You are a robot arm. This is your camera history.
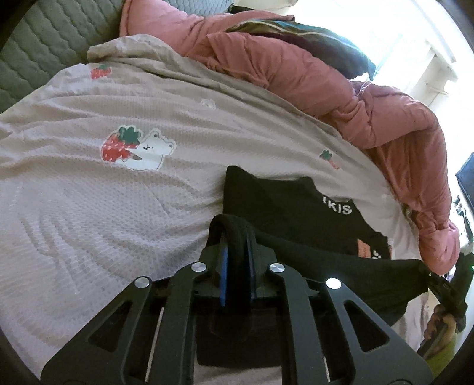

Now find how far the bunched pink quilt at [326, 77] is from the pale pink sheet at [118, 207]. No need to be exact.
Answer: Approx. 561 mm
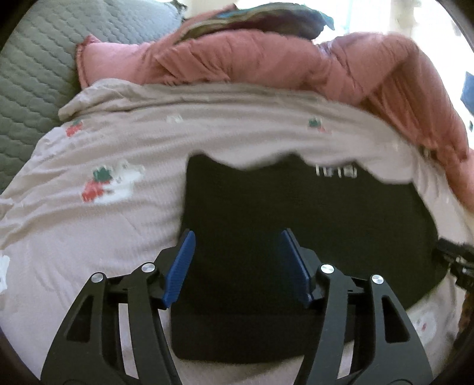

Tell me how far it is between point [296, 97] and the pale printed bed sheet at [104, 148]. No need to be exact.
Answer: Approx. 460 mm
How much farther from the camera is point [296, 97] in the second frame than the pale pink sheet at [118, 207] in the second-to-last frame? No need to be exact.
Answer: 273 mm
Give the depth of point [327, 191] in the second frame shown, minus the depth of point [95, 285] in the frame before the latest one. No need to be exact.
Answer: 131 mm
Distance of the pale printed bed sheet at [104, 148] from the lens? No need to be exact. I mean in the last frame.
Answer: Approx. 247 mm
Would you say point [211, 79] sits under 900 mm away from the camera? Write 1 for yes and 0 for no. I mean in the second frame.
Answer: 1
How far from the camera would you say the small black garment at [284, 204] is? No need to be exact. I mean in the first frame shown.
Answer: Approx. 237 mm
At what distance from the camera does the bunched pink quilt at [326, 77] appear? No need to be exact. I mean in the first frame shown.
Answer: Approx. 404 mm
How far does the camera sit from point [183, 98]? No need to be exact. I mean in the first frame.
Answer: Approx. 315 mm
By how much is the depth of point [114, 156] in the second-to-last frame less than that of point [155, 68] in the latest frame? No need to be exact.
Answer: 185 mm
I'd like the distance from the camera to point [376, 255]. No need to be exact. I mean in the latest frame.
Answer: Approx. 157 mm
